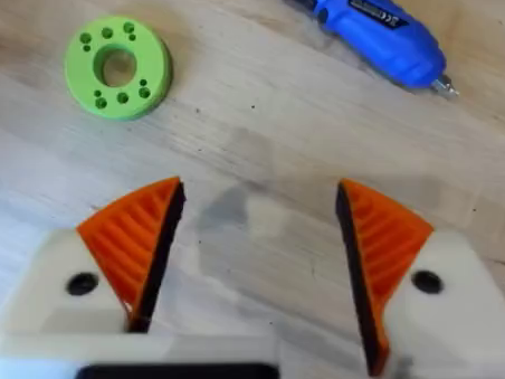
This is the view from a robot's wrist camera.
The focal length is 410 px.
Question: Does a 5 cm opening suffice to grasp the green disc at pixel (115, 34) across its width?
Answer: No.

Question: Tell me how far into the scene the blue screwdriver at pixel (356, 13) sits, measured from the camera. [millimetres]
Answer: Roughly 325 mm.

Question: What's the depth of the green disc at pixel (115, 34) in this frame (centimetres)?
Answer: Roughly 35.0 cm.

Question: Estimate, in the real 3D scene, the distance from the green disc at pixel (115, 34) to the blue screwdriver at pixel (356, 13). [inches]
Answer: Roughly 7.9 in.

